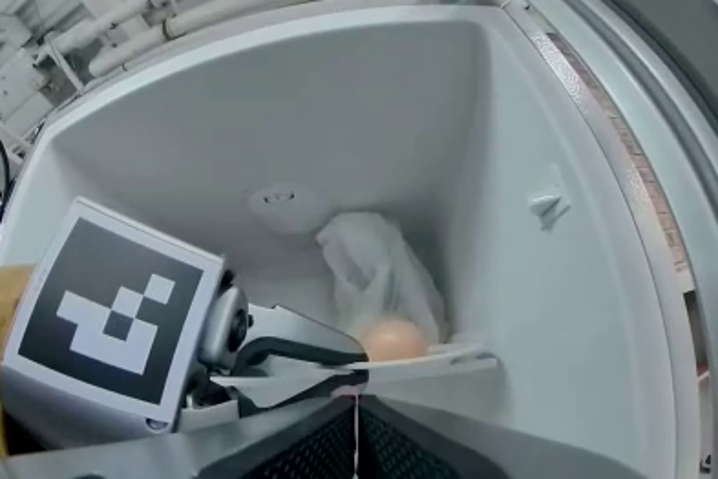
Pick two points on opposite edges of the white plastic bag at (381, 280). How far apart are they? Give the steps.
Real size ≈ 12.4 cm
Opposite edges: (336, 292), (424, 270)
Apparent size = sqrt((424 - 336)^2 + (292 - 270)^2) = 91 px
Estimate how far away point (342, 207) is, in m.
0.35
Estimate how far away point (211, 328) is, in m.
0.09
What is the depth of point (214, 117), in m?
0.21
